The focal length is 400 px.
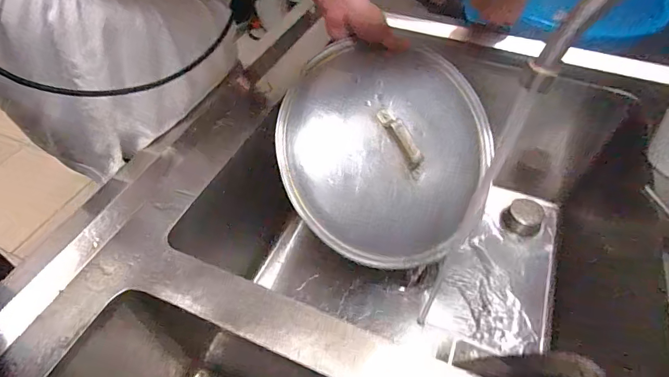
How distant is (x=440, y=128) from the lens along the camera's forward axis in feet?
1.986

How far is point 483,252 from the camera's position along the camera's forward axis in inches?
29.18

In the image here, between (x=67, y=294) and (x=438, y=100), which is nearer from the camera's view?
(x=67, y=294)

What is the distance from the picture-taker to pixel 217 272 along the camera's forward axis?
0.403 meters

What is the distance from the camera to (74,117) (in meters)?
0.422

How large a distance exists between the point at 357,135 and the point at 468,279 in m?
0.335

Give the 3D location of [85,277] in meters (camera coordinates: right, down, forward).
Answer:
(-0.247, 0.088, 0.395)

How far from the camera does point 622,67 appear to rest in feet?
2.124

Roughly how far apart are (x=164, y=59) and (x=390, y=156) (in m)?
0.313

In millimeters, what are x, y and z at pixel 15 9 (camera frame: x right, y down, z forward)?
(-266, -149, 333)

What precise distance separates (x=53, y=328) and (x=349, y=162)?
38.3cm

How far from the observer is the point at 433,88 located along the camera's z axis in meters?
0.622

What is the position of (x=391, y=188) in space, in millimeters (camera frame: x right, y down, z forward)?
(83, 0, 573)

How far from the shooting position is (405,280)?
27.06 inches

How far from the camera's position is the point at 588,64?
664 mm

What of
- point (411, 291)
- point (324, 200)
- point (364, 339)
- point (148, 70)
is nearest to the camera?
point (364, 339)

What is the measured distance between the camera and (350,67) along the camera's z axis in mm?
596

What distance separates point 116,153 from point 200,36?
16.7cm

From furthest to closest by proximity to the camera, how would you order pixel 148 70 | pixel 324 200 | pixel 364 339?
pixel 324 200 > pixel 148 70 > pixel 364 339

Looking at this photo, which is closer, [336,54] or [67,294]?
[67,294]

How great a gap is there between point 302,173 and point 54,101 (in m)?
0.296

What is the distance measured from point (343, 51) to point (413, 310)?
432 mm

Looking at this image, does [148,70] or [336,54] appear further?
[336,54]
